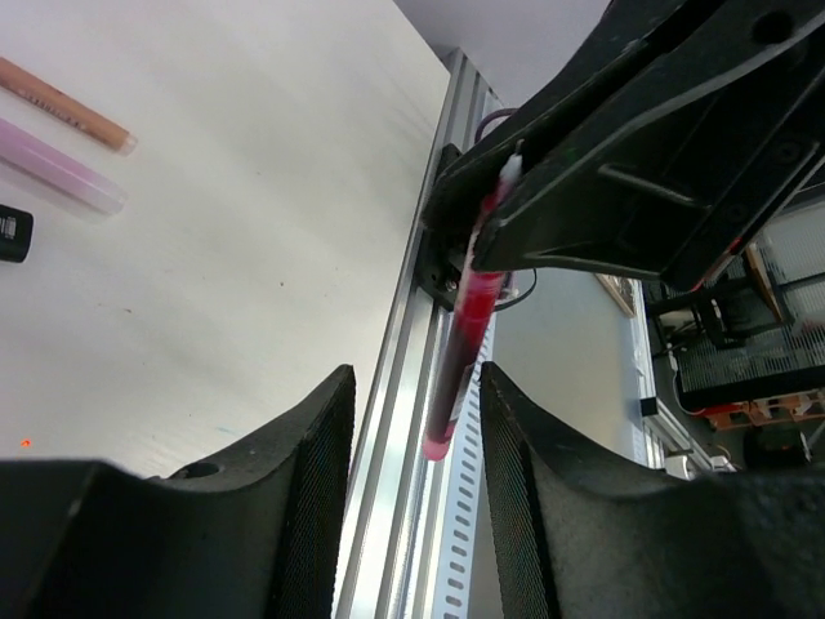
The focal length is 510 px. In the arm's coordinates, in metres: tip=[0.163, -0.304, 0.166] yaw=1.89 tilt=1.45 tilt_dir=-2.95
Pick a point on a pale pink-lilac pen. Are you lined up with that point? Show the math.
Pale pink-lilac pen: pixel (58, 165)
Where the gripper would land if it went straight down: (414, 374)
Offset right in the picture ≈ -0.094 m
Offset up in the picture ≈ 0.115 m
Picture right, in the arm's axes = (cos(yaw), sin(yaw)) = (cos(1.89), sin(1.89)) = (-0.314, 0.949)
Picture up, in the arm's axes = (-sin(yaw), cos(yaw)) = (-0.949, -0.314)
Move = offset right × picture right + offset up × picture up = -0.094 × (-0.314, 0.949) + 0.115 × (-0.949, -0.314) = (-0.080, -0.125) m
Goal = tip + move = (0.163, -0.304) + (-0.080, -0.125) = (0.083, -0.429) m
Distance to move = √((-0.080)² + (-0.125)²) = 0.148 m
Lined up (within 0.02 m)? 0.148 ≥ 0.02, so no
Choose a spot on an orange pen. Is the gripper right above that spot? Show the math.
Orange pen: pixel (65, 103)
Where the gripper would land if it went straight down: (414, 374)
Offset right in the picture ≈ -0.102 m
Offset up in the picture ≈ 0.154 m
Picture right, in the arm's axes = (cos(yaw), sin(yaw)) = (cos(1.89), sin(1.89)) = (-0.314, 0.949)
Picture up, in the arm's axes = (-sin(yaw), cos(yaw)) = (-0.949, -0.314)
Move = offset right × picture right + offset up × picture up = -0.102 × (-0.314, 0.949) + 0.154 × (-0.949, -0.314) = (-0.114, -0.145) m
Goal = tip + move = (0.163, -0.304) + (-0.114, -0.145) = (0.049, -0.449) m
Distance to move = √((-0.114)² + (-0.145)²) = 0.184 m
Lined up (within 0.02 m)? 0.184 ≥ 0.02, so no
